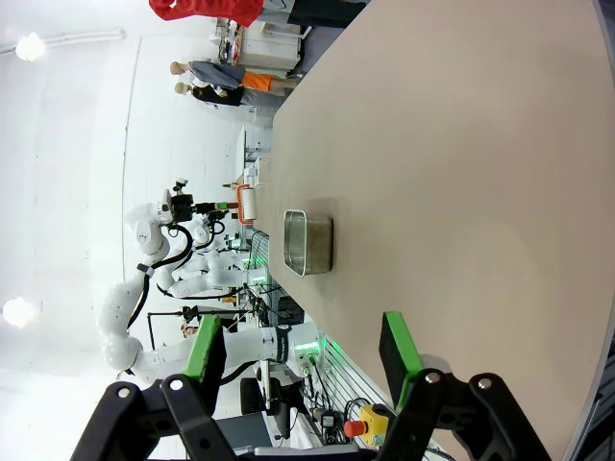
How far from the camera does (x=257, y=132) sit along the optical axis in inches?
170.09

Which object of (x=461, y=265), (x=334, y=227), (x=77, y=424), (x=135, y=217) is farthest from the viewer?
(x=77, y=424)

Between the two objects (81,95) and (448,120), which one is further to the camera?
(81,95)

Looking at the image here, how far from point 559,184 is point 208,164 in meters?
4.316

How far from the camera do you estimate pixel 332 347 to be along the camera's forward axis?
1.047 metres

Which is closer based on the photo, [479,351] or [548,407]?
[548,407]

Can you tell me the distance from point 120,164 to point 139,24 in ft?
6.512

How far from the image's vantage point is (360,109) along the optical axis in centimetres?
53.2

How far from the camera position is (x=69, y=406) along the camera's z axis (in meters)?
3.073

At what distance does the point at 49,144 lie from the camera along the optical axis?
3471 mm

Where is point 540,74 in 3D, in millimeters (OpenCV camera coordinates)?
(182, -128, 210)

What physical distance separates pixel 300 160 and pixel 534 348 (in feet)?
2.440

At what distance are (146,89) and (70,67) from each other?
4.005ft

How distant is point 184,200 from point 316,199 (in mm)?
563

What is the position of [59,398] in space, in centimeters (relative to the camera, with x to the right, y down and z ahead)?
(-299.6, 193.3, 312.1)

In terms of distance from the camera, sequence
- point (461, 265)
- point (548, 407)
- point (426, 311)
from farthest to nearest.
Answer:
point (426, 311) > point (461, 265) > point (548, 407)

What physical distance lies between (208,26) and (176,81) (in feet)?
3.256

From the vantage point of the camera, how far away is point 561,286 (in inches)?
8.03

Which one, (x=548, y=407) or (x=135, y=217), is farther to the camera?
(x=135, y=217)

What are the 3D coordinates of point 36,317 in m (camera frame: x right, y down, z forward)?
(-3.405, 1.004, 3.371)

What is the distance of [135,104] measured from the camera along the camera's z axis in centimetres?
389.2

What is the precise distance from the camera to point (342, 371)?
0.965m

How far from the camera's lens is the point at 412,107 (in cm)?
39.4
